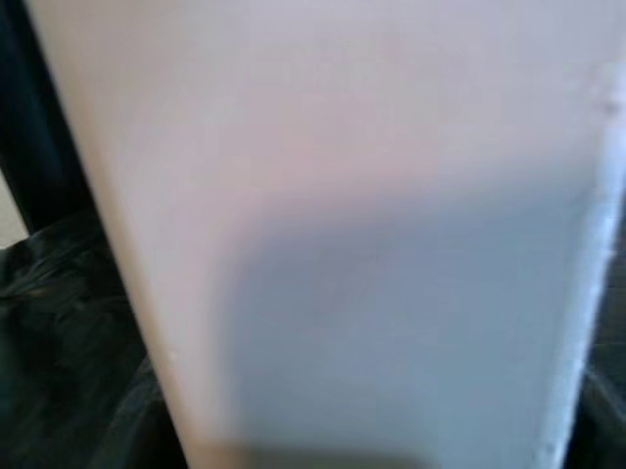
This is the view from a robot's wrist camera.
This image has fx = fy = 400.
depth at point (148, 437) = 5.9 cm.
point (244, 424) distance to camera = 6.0 cm.
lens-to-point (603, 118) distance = 5.0 cm.
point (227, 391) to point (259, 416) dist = 0.6 cm.
